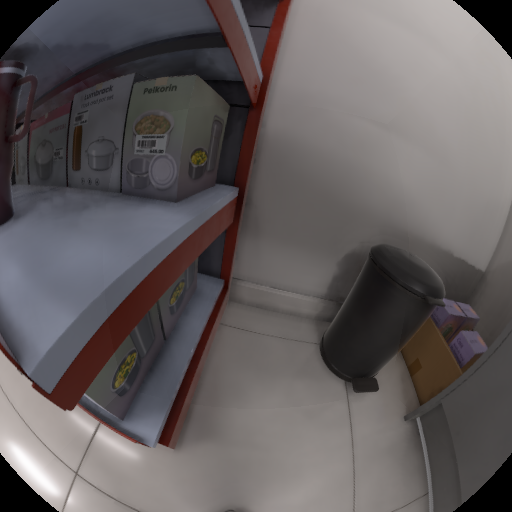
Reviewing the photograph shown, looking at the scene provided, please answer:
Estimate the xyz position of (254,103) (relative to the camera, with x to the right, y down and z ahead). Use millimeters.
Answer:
(-3, -349, 351)

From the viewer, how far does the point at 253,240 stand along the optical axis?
59.2 centimetres

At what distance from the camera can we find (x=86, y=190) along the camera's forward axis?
0.275 meters

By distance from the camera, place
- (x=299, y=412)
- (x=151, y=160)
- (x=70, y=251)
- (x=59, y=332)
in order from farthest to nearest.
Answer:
(x=299, y=412), (x=151, y=160), (x=70, y=251), (x=59, y=332)

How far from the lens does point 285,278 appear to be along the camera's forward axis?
640mm

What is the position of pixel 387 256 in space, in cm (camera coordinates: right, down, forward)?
(30.3, 0.1, 37.8)

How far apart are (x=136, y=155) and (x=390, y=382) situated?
90.5 centimetres

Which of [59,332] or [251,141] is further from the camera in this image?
[251,141]

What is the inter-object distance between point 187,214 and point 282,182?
1.119ft

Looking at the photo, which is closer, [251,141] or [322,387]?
[251,141]

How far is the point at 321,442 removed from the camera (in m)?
0.296

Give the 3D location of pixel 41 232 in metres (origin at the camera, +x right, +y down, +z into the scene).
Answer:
(-0.247, -0.027, 0.124)

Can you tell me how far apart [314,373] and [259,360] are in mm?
171

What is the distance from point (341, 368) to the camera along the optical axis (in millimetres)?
466

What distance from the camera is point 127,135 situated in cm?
22.4

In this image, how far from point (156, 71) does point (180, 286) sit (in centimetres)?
52.0

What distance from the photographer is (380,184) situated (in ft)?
1.495

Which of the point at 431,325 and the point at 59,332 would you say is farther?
the point at 431,325

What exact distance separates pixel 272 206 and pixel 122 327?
483 mm

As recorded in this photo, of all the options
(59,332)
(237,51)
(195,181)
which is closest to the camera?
(59,332)

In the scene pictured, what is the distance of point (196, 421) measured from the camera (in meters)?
0.312

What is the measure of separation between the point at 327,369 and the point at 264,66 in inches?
33.71

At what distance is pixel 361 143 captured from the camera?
414 mm
